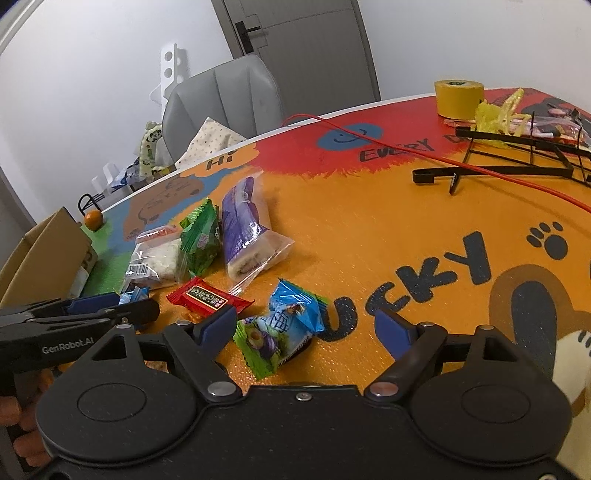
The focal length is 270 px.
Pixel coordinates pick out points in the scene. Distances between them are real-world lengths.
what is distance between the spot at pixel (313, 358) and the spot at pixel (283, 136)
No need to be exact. 382 millimetres
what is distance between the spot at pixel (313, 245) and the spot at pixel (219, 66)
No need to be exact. 997 millimetres
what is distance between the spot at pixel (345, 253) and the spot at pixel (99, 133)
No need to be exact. 2260 millimetres
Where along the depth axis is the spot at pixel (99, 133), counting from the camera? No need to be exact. 1564 millimetres
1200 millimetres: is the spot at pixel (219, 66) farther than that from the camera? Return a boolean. False
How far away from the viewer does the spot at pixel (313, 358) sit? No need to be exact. 158 millimetres
